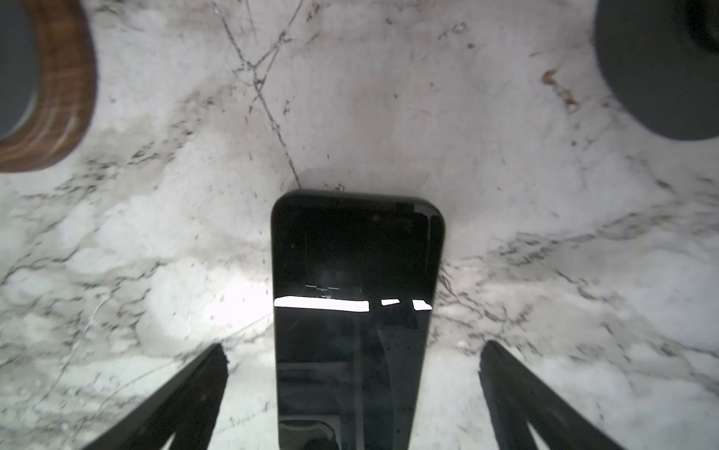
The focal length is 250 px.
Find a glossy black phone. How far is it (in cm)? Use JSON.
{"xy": [356, 264], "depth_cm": 10.7}
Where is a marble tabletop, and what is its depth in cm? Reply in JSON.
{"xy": [136, 253], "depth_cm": 11.9}
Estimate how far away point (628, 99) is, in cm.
9.4
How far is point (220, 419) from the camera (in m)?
0.145
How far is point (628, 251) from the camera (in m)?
0.109
